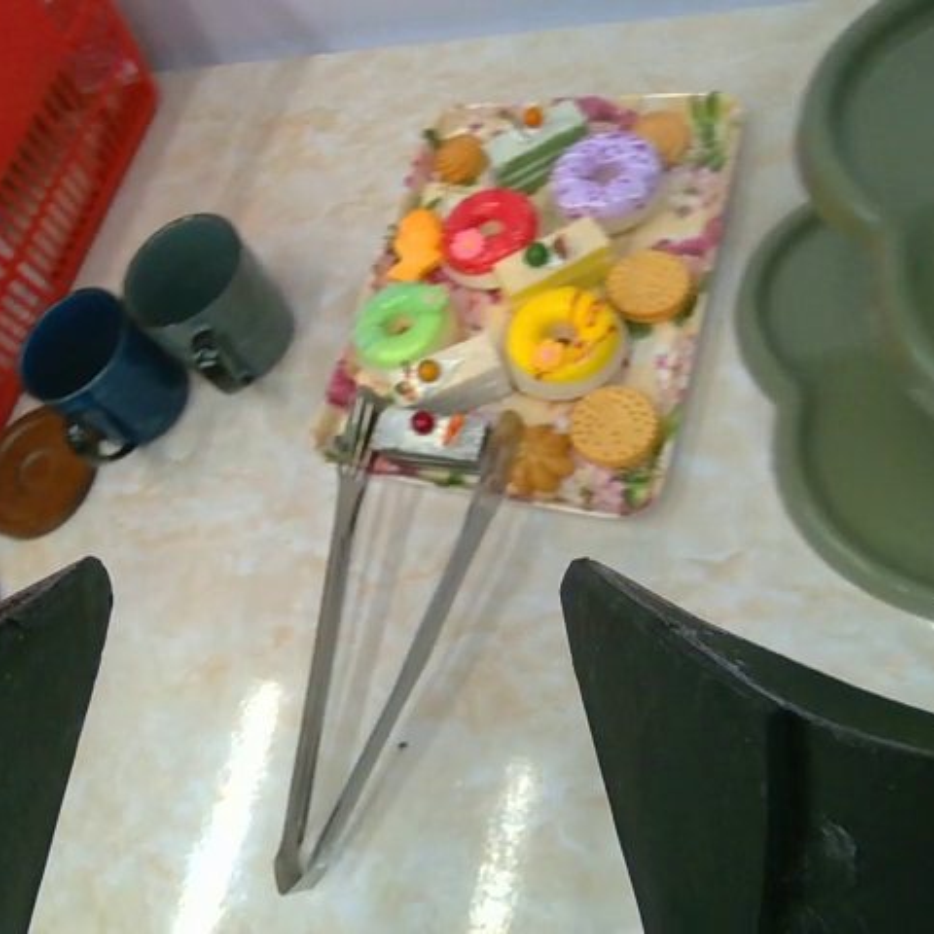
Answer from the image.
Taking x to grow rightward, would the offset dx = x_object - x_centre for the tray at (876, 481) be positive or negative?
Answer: positive
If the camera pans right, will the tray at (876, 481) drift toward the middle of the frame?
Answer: yes
